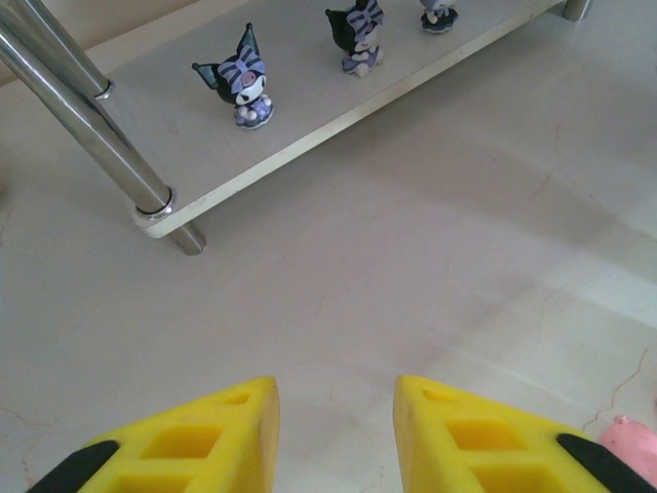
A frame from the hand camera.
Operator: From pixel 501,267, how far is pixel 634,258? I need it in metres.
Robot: 0.095 meters.
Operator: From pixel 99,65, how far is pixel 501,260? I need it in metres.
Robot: 0.521 meters.
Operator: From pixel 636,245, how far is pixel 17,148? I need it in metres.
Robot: 0.604 meters.
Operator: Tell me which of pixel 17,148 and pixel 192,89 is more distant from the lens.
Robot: Pixel 17,148.
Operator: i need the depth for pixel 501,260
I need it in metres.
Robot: 0.305 meters.
